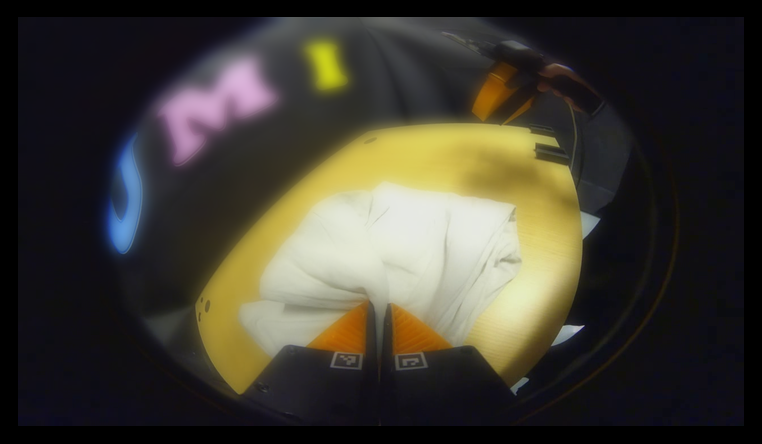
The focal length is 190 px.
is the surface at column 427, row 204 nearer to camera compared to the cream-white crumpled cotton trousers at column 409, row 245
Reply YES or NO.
NO.
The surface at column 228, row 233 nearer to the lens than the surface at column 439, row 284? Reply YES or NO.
NO.
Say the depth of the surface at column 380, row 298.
Depth: 147 mm.
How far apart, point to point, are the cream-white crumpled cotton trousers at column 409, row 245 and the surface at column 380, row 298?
Roughly 70 mm in a straight line.
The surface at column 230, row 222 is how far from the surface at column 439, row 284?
Just about 580 mm.
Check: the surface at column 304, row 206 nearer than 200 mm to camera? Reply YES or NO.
NO.
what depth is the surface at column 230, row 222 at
Roughly 417 mm.
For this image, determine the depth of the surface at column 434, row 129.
Roughly 468 mm.
